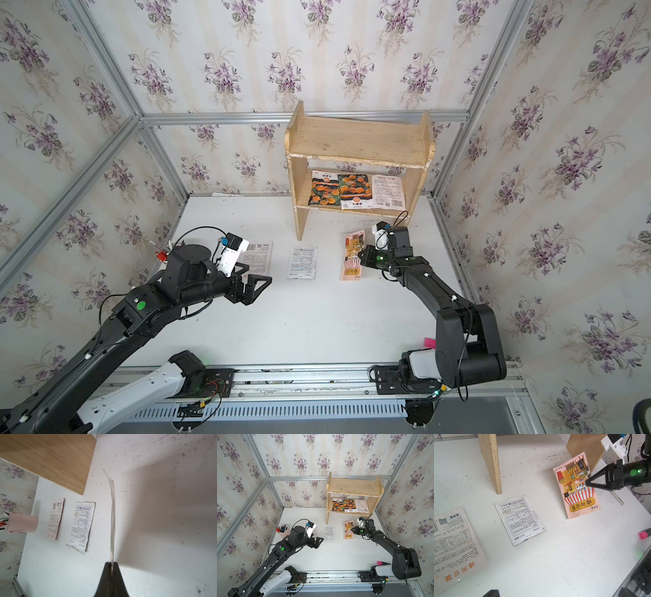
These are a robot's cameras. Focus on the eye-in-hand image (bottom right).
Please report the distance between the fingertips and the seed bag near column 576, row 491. 341 millimeters
